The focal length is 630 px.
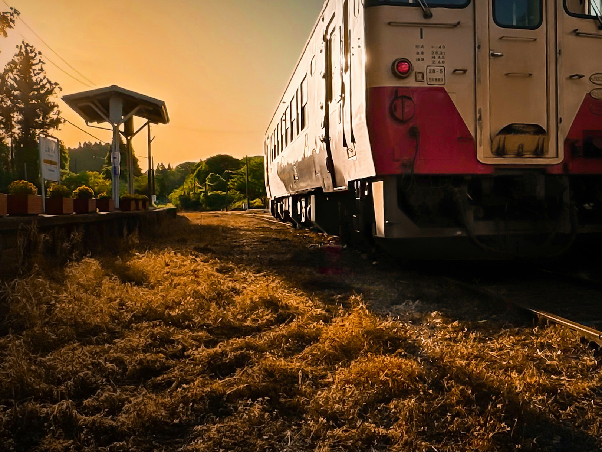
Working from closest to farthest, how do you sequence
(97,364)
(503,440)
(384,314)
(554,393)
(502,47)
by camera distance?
(503,440) → (554,393) → (97,364) → (384,314) → (502,47)

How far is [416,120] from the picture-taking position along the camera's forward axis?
19.1ft

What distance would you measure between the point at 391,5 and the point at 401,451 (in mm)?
4578

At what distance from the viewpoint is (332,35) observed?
7764mm

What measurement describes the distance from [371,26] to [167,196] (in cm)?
6628

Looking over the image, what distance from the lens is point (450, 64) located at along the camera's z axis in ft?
19.1

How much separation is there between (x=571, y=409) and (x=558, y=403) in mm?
130

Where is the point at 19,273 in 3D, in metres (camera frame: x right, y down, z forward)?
(-2.48, 0.42, 6.59)

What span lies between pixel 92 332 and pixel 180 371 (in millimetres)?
1207

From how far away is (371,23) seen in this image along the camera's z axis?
590cm

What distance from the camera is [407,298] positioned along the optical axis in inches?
218

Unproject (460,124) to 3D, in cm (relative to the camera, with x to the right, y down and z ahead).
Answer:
(154, -98, 584)

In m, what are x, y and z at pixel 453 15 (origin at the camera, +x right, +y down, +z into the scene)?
(1.47, -2.03, 5.84)

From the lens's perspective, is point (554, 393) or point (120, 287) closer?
point (554, 393)

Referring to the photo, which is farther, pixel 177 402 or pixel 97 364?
pixel 97 364

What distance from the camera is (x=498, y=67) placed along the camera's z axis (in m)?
5.86

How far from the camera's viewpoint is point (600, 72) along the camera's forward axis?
19.5ft

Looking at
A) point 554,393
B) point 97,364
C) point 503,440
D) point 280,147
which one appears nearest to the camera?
point 503,440

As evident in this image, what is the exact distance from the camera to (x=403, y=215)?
606 centimetres

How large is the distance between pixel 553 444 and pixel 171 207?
21.3 m

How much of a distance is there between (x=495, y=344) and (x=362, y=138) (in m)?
3.03

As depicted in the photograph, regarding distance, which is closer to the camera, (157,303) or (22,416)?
(22,416)

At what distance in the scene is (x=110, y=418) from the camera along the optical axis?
9.82 ft
